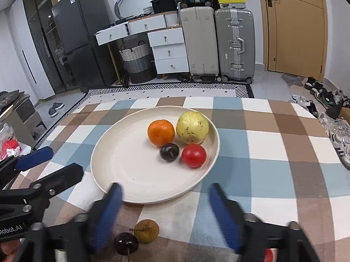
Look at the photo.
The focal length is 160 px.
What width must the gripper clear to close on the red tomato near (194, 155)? 1.4 in
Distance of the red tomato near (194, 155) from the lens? 8.9 in
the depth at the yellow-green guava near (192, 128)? 9.6 in
